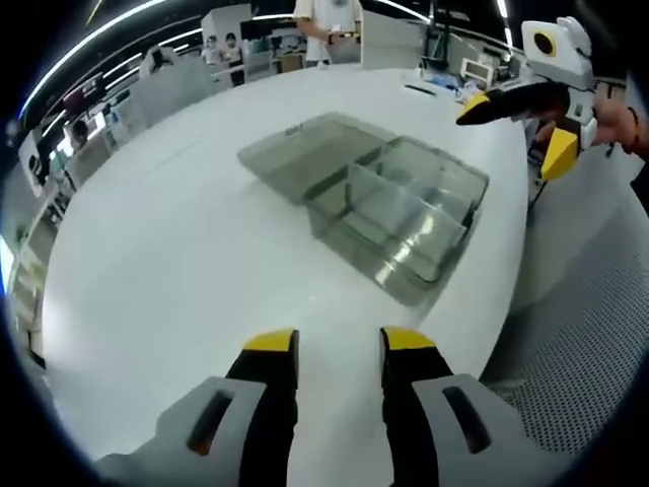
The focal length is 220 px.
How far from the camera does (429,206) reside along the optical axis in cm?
14.6

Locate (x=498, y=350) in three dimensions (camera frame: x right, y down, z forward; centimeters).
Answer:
(13.8, 9.6, 12.1)

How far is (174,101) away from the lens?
0.70 metres

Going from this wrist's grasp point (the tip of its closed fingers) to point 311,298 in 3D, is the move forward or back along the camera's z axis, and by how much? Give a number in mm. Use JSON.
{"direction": "forward", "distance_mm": 38}

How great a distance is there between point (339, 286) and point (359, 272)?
21mm

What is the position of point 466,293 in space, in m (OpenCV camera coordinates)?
(0.116, 0.051, 0.157)

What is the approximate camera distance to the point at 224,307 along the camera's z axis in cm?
15.6

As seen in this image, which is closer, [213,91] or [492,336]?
[492,336]

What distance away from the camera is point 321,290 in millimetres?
166

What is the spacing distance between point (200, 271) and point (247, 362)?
0.14m

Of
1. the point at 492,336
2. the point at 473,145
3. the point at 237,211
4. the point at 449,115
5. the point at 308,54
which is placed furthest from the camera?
the point at 308,54

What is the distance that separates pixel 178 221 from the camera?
22.1 cm

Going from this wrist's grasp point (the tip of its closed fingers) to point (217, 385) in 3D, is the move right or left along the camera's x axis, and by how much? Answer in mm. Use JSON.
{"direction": "left", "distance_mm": 38}

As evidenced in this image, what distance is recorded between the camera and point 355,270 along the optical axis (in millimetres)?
176

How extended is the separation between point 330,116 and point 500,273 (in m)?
0.30

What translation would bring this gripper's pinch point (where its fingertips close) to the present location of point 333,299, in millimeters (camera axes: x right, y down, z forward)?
(2, -1, 37)

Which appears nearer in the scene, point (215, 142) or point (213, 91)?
point (215, 142)

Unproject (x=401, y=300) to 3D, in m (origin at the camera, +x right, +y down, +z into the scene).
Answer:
(0.053, 0.051, 0.157)

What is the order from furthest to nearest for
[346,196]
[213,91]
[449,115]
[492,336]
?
[213,91], [449,115], [346,196], [492,336]

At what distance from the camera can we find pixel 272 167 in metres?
0.21

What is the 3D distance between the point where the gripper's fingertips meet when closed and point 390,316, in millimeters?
54

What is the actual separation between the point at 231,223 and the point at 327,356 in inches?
6.50

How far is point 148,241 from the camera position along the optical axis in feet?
0.66

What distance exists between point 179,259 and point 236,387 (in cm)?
18.8

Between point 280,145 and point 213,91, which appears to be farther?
point 213,91

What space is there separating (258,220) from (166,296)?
5.04 inches

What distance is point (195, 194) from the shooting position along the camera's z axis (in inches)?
9.95
